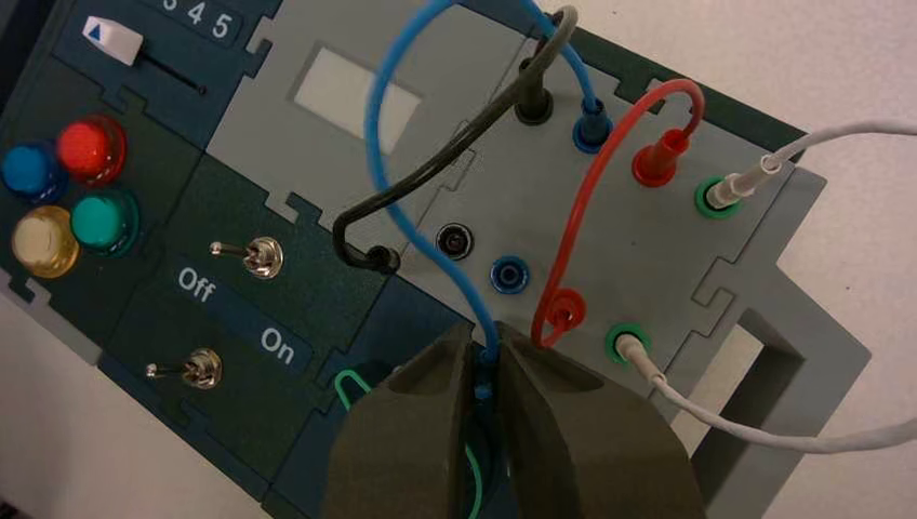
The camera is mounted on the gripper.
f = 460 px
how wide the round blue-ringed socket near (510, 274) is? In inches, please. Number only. 0.5
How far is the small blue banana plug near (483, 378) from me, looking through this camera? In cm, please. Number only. 12.9
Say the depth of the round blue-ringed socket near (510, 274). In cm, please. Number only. 16.3
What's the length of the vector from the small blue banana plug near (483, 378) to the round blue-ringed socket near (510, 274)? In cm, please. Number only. 4.6
